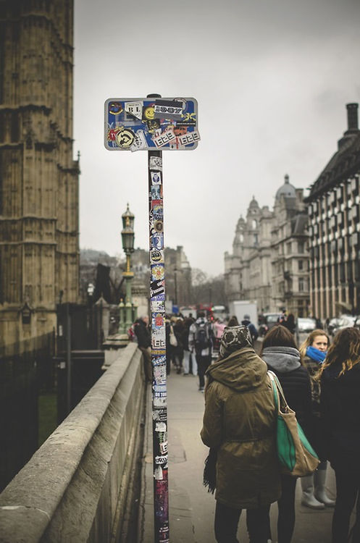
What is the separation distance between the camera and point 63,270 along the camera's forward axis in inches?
1624

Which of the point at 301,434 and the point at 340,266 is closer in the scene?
the point at 301,434

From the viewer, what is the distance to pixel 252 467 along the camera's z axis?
3.64 metres

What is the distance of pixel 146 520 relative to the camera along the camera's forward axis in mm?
5207

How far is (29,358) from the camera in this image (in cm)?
889

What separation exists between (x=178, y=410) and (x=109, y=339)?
16.7 ft

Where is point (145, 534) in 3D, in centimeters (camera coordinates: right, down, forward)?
(-30, 229, 486)

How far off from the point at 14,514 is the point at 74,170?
4146 cm

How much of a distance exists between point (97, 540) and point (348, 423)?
2122 mm

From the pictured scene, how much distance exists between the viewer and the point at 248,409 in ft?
12.0

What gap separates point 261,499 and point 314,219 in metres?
70.9

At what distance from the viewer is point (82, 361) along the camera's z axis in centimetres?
1780

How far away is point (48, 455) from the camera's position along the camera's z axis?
3102mm

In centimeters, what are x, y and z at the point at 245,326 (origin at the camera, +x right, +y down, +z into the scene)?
(46, 39, 397)

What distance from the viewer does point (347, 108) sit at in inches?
2857

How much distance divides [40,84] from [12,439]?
3304cm

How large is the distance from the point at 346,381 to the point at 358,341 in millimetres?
376

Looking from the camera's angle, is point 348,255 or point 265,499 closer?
point 265,499

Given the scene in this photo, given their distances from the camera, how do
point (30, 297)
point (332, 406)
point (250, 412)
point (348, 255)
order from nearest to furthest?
point (250, 412) → point (332, 406) → point (30, 297) → point (348, 255)

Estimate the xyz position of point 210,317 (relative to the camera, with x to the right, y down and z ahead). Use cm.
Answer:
(112, 170, 2056)

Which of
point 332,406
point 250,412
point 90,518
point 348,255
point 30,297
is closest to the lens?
point 90,518

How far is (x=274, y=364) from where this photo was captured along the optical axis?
4.77 metres

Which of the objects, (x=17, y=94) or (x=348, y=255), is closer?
(x=17, y=94)
